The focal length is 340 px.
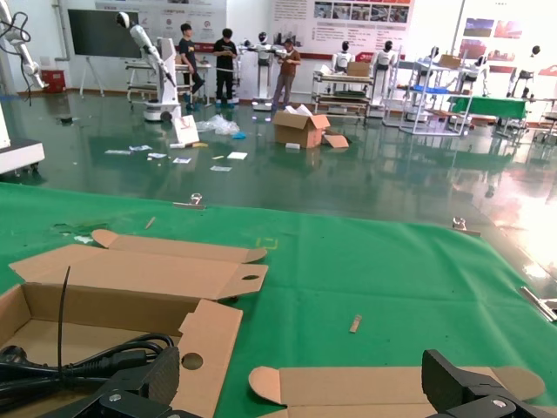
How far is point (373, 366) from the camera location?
0.379 meters

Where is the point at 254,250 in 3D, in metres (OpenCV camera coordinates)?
(-0.046, 0.069, 0.605)

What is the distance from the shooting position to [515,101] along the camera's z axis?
14.278 ft

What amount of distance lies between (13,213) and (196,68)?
578.2 cm

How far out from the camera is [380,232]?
2.280 feet

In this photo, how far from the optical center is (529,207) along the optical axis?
284.4 cm

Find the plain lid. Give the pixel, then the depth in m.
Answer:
(382,387), 0.348 m

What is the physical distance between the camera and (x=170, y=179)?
318.3 cm

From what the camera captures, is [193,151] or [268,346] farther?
[193,151]

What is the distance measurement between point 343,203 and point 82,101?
17.319ft

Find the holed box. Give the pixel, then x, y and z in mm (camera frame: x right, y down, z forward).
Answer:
(209, 334), at (-70, 121, 334)

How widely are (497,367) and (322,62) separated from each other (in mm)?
6160

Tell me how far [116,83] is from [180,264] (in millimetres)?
6742

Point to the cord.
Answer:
(86,362)

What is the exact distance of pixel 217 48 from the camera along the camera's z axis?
236.27 inches

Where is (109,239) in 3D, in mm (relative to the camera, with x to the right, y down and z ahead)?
(-299, 49, 592)

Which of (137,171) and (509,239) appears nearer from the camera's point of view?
(509,239)

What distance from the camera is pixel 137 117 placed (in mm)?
5305

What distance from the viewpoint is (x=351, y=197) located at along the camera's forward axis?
2.995 metres

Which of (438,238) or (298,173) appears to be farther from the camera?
(298,173)
